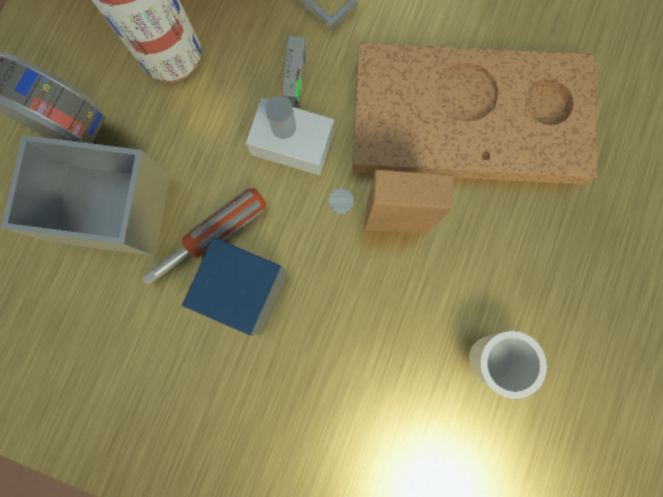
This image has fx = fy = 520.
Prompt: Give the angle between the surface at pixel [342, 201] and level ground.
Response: 0 deg

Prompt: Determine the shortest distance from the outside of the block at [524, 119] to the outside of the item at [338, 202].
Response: 1.5 centimeters

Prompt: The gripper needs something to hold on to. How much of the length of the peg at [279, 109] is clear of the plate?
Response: 3.5 centimeters

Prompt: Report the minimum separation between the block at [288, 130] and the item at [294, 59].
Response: 1.0 centimeters

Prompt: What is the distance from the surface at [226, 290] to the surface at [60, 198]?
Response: 17.2 centimeters

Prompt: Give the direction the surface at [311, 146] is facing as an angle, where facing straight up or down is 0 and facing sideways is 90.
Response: 0 deg

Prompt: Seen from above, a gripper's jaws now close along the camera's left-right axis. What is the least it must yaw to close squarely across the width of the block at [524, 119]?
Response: 85 deg

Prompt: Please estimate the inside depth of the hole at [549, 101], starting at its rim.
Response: 1.3 centimeters

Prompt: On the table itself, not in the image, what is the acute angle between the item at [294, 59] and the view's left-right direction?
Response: 84 deg

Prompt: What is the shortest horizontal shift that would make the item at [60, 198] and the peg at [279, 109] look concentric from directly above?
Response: 15.6 centimeters

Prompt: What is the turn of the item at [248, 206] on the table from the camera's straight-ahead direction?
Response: 55 deg

